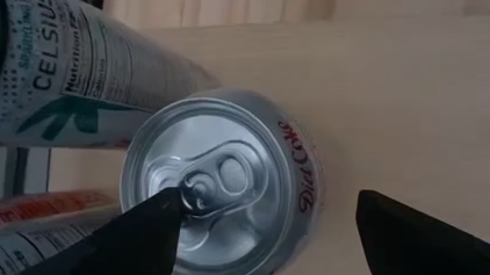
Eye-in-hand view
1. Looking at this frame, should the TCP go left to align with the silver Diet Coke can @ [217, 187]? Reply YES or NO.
YES
